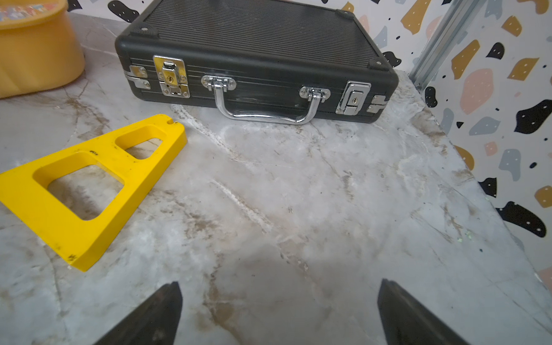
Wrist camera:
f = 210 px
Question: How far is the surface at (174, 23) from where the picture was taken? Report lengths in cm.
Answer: around 23.4 cm

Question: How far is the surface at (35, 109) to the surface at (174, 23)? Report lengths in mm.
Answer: around 160 mm

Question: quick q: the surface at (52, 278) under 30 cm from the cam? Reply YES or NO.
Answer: YES

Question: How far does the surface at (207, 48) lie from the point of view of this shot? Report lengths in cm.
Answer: around 21.0 cm

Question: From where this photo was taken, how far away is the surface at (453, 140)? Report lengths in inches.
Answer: around 14.0 in

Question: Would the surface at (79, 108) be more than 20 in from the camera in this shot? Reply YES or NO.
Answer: NO

